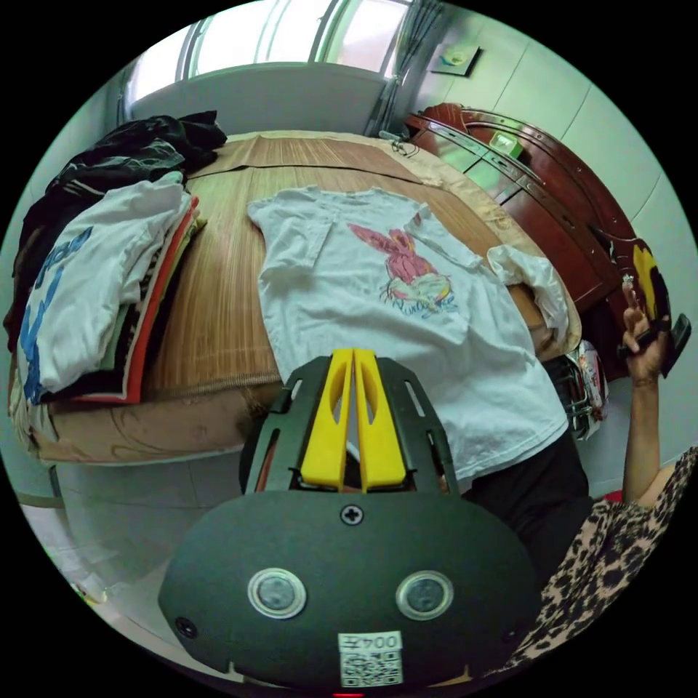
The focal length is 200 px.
Say whether the point at (414, 311) is located less than 20 cm from the camera that shot this. (yes/no) -> No.
Say whether the point at (251, 230) is located less than 90 cm from the camera that shot this. (yes/no) -> Yes.
Say whether the point at (297, 218) is located less than 69 cm from the camera that shot this. (yes/no) -> Yes.
Say whether the point at (481, 383) is located less than 20 cm from the camera that shot this. (yes/no) -> No.
